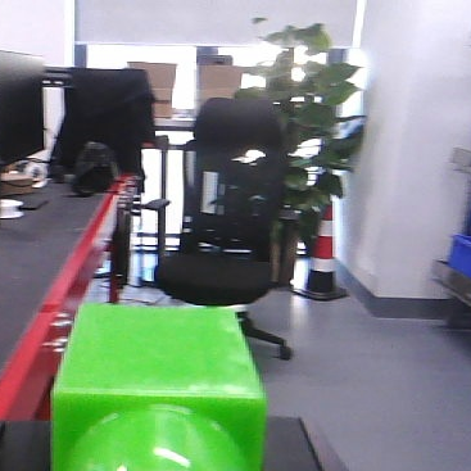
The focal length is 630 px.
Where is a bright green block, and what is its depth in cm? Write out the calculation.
Position in the image: (159, 401)
Edges: (52, 459), (260, 461)
Size in the image = sqrt((260 - 52)^2 + (461 - 459)^2) = 208 px
Real size ≈ 3.0 cm
Depth = focal length * real size / size in the image = 630 * 3.0 / 208 = 9.1 cm
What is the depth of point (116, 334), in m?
0.108
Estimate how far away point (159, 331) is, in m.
0.109
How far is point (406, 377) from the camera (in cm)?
315.9
